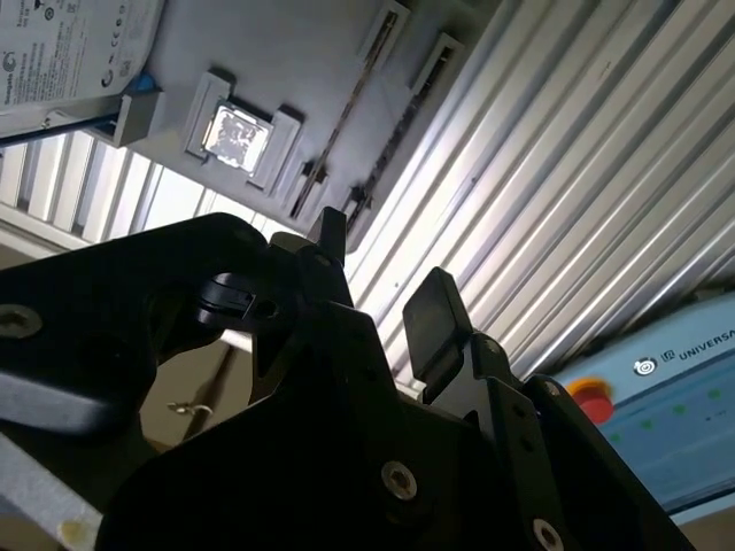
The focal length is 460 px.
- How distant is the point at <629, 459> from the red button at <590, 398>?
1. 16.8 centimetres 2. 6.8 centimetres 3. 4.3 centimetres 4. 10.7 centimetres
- 4
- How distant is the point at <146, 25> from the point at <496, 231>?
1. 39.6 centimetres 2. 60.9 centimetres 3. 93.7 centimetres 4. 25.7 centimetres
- 4
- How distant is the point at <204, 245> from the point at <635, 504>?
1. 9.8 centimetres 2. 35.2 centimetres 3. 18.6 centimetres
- 1
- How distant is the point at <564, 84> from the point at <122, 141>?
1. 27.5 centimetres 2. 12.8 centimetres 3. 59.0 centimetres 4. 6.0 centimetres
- 1
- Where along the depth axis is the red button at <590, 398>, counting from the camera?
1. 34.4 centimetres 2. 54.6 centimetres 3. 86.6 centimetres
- 1
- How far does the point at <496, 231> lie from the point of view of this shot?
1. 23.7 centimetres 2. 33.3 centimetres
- 2
